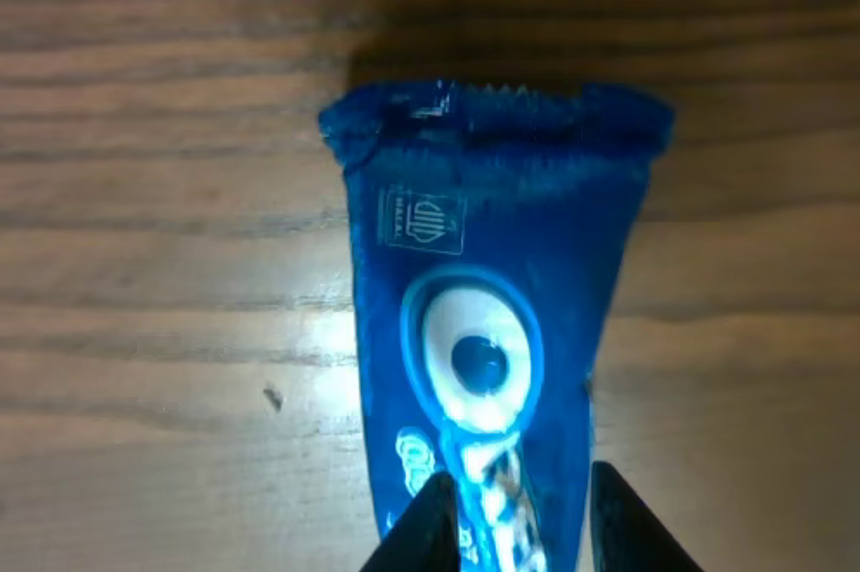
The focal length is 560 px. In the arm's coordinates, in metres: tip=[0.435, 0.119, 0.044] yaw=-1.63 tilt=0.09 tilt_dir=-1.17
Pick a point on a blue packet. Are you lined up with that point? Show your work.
Blue packet: at (496, 175)
Going straight down, the gripper lands at: (501, 462)
Error right in the image ≈ 0.000 m
Error up in the image ≈ 0.052 m
Image right, in the arm's axes = (cos(yaw), sin(yaw)) = (cos(-1.63), sin(-1.63)) = (-0.059, -0.998)
Image up, in the arm's axes = (-sin(yaw), cos(yaw)) = (0.998, -0.059)
Move = error right × image right + error up × image up = 0.000 × (-0.059, -0.998) + 0.052 × (0.998, -0.059) = (0.052, -0.003) m
New position = tip + move = (0.435, 0.119) + (0.052, -0.003) = (0.487, 0.116) m
Length of the move = √(0.052² + (-0.003)²) = 0.052 m
Lined up (within 0.02 m)? 0.052 ≥ 0.02, so no
